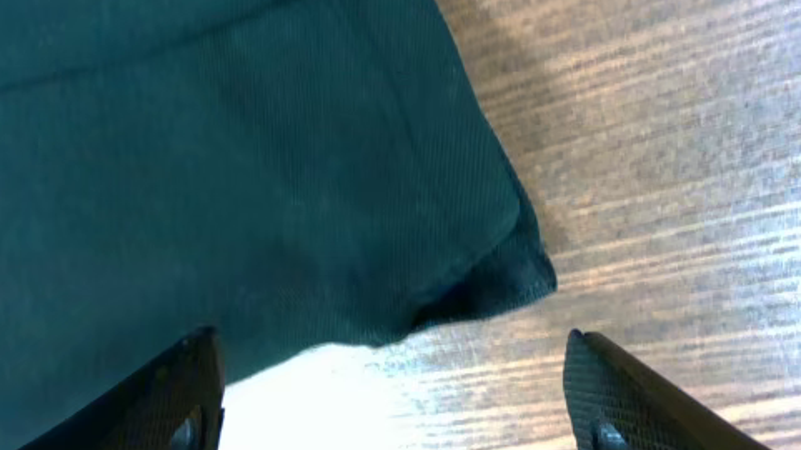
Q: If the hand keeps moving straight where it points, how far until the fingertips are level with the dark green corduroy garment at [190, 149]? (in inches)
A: That'd be 2.2 in.
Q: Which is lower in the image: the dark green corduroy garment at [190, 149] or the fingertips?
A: The fingertips are lower in the image.
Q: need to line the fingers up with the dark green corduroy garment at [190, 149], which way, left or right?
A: Going by the photo, left.
